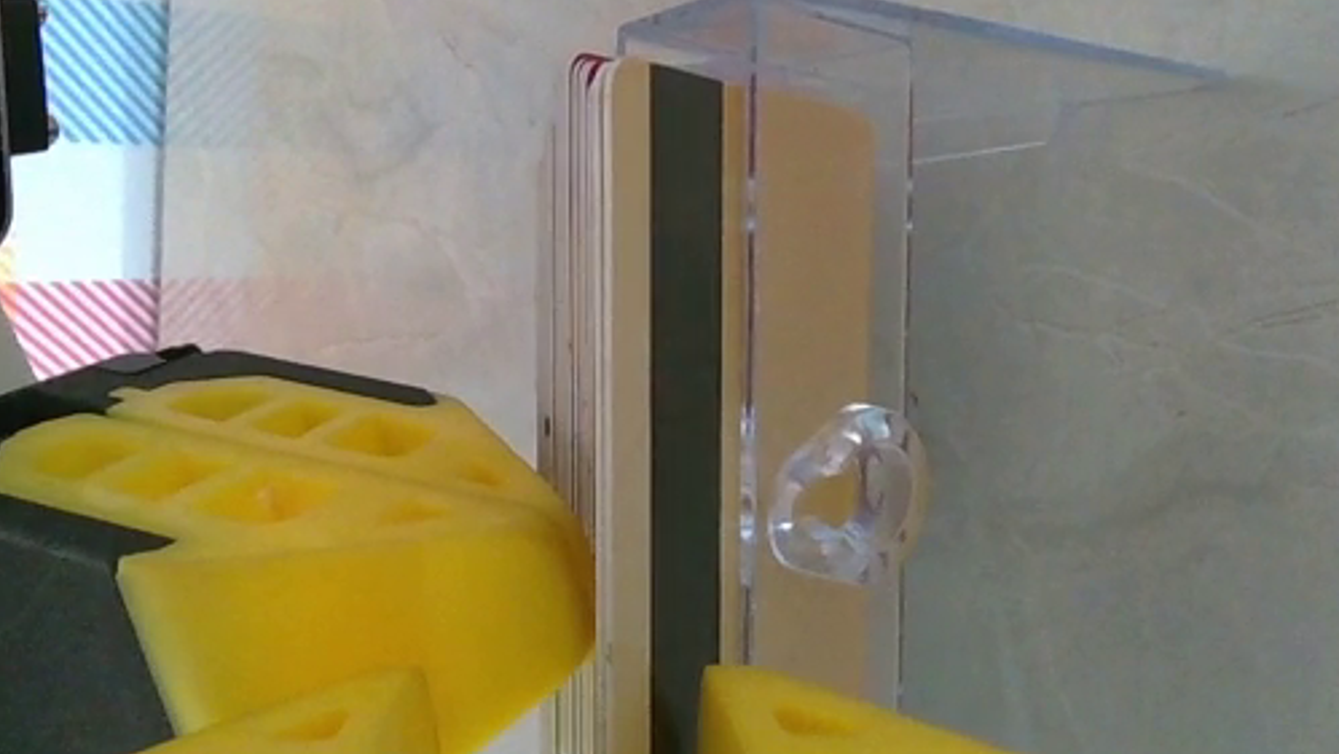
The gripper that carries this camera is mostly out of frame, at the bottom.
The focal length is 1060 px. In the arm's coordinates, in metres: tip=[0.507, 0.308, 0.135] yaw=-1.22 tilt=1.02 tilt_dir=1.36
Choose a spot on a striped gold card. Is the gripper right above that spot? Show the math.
Striped gold card: pixel (666, 350)
Spot straight below the gripper: (607, 708)
Offset right in the picture ≈ 0.007 m
Offset up in the picture ≈ 0.033 m
Picture right, in the arm's axes = (cos(yaw), sin(yaw)) = (cos(-1.22), sin(-1.22)) = (0.344, -0.939)
Picture up, in the arm's axes = (-sin(yaw), cos(yaw)) = (0.939, 0.344)
Move = offset right · picture right + offset up · picture up = 0.007 · (0.344, -0.939) + 0.033 · (0.939, 0.344) = (0.033, 0.005) m
Target = tip + move = (0.507, 0.308) + (0.033, 0.005) = (0.540, 0.313) m
Distance to move = √(0.033² + 0.005²) = 0.033 m
Lined up (within 0.02 m)? 0.033 ≥ 0.02, so no
